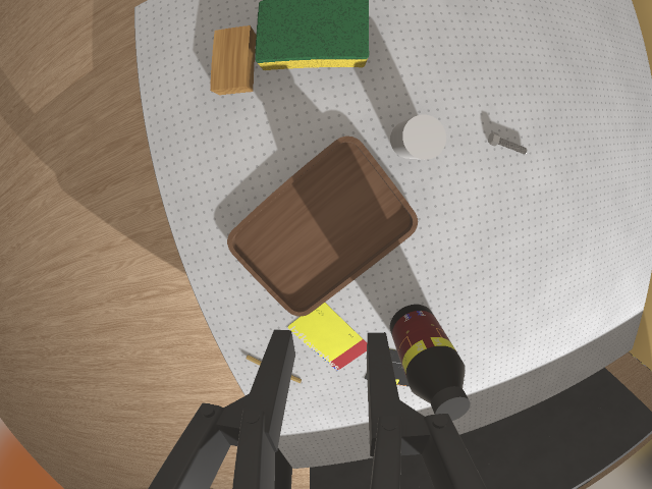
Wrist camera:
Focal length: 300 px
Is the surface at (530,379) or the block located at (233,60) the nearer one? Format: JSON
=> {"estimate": "block located at (233,60)"}
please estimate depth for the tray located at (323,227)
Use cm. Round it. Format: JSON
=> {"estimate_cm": 29}
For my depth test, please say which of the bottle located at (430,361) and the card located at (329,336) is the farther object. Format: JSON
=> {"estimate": "card"}
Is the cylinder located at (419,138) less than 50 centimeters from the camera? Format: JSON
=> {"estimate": true}
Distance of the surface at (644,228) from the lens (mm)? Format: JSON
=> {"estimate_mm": 288}
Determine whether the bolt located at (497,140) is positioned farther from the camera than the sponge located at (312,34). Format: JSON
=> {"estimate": true}
